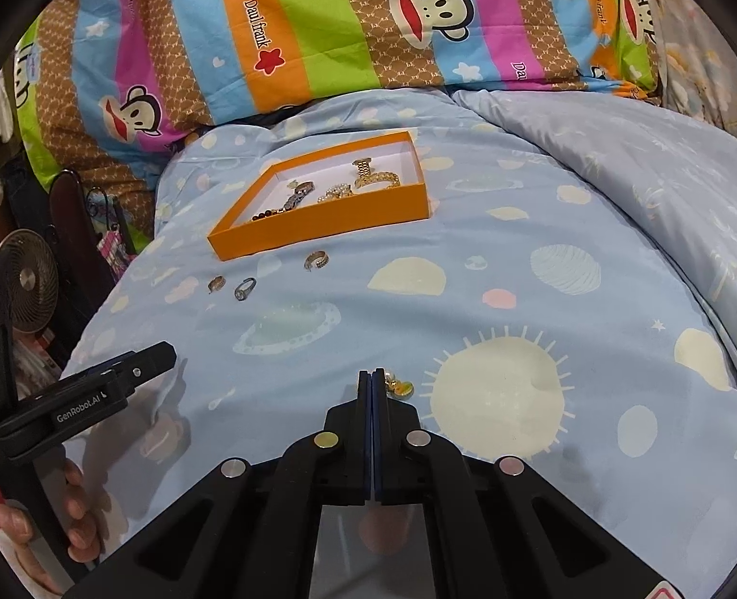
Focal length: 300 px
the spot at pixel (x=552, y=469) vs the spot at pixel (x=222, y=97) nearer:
the spot at pixel (x=552, y=469)
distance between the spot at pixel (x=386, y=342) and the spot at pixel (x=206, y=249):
11 inches
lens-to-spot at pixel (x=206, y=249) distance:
12 inches
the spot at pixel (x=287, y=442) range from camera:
5 inches
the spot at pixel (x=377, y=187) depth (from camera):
12 inches
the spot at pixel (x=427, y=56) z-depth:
20 inches
